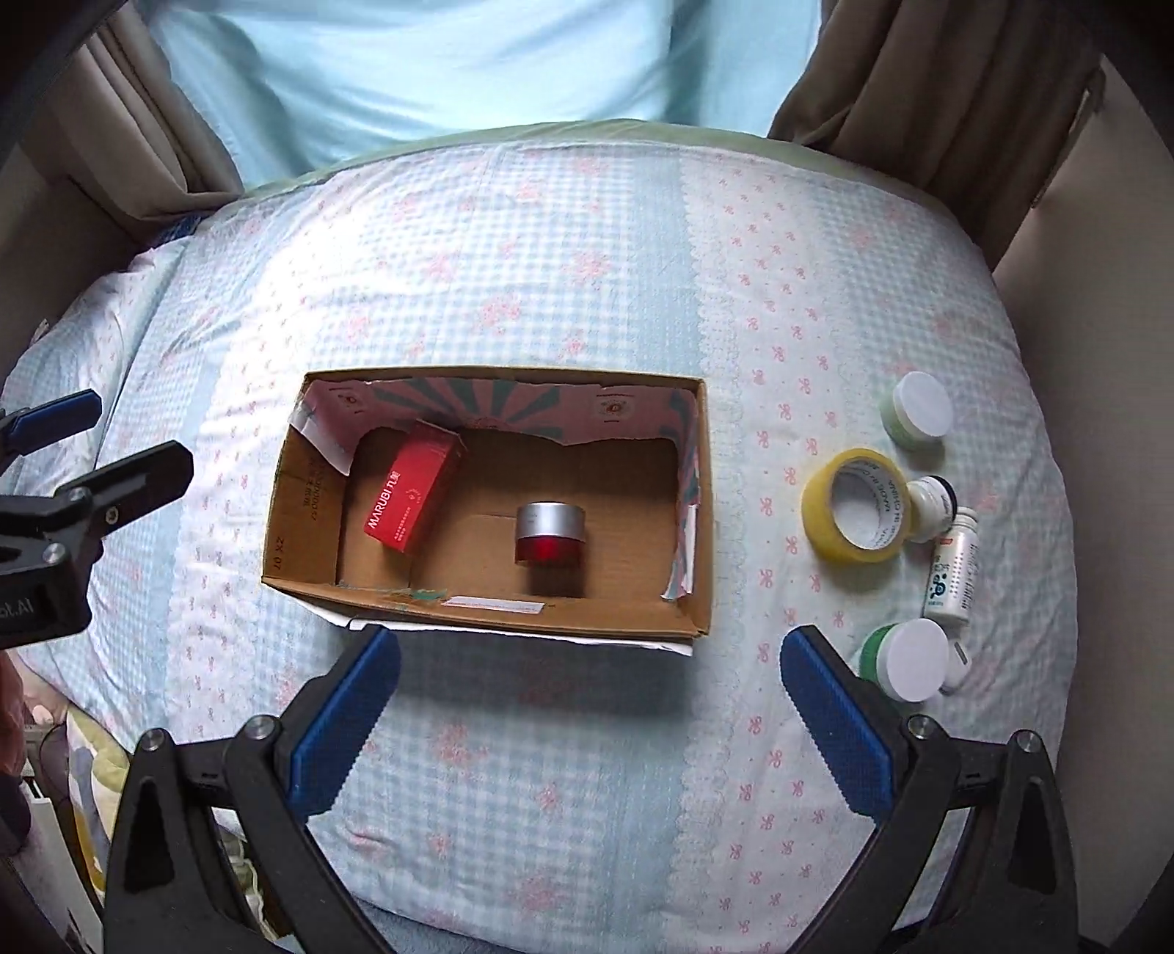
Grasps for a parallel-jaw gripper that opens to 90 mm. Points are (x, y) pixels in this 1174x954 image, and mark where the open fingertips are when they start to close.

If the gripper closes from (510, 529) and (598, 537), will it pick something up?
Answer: No

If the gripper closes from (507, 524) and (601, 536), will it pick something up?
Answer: No

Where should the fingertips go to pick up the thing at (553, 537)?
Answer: [[550, 580], [555, 498]]

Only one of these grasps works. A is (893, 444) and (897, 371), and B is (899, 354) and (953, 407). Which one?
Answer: A

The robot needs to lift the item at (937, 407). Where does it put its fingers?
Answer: [[887, 378], [936, 452]]

